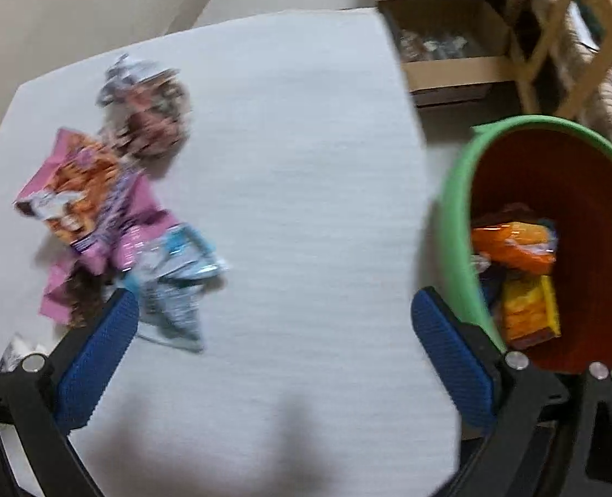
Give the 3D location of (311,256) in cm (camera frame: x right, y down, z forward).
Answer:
(0.4, 0.6, 24.4)

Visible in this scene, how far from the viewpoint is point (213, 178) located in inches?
10.52

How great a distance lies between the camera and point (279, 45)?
305 mm

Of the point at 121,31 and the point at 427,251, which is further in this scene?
the point at 121,31

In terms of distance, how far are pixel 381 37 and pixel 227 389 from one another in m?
0.357

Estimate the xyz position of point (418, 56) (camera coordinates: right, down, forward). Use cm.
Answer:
(26.0, -41.0, 62.8)

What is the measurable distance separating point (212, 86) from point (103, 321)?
0.915 feet

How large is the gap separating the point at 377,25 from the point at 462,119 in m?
0.574

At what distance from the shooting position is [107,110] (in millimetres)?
302

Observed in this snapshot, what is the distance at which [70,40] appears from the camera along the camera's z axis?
0.516 m

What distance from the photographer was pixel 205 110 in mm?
288

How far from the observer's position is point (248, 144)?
0.274m

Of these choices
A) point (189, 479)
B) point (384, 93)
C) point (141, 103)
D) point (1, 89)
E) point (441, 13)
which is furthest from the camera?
point (441, 13)

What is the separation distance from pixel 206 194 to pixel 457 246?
0.193m

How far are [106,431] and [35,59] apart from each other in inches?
27.60

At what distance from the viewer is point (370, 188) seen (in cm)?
25.5

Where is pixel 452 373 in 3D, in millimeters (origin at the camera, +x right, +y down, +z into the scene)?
(41, 36, 85)

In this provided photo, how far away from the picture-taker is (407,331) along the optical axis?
22.3 cm

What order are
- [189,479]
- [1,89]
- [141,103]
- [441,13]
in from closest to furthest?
[189,479] < [141,103] < [1,89] < [441,13]

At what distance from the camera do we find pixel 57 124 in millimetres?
306

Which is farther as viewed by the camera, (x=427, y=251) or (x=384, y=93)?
(x=384, y=93)

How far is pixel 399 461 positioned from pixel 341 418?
5.6 cm

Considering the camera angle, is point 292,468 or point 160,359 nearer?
point 292,468
